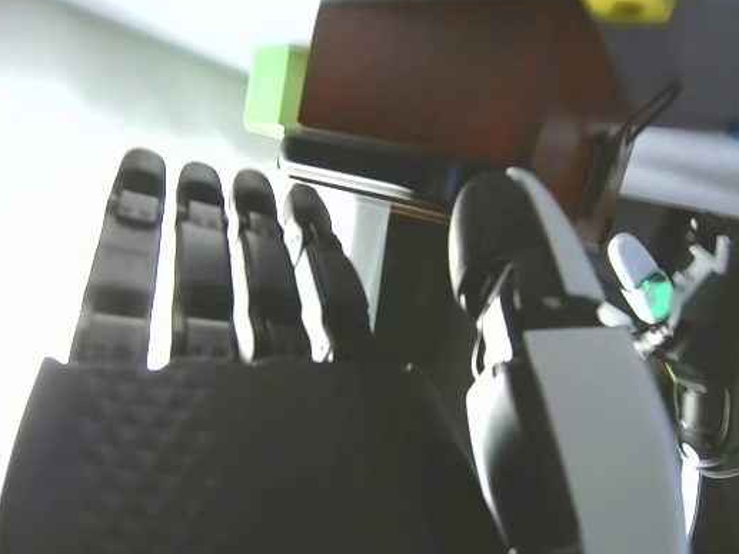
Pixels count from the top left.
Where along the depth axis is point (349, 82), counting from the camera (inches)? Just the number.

9

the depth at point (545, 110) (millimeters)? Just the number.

176

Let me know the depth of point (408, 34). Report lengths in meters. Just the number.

0.21

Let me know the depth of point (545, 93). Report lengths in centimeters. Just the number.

18

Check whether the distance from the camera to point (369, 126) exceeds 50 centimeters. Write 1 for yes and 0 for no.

0

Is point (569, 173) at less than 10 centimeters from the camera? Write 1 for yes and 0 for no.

0

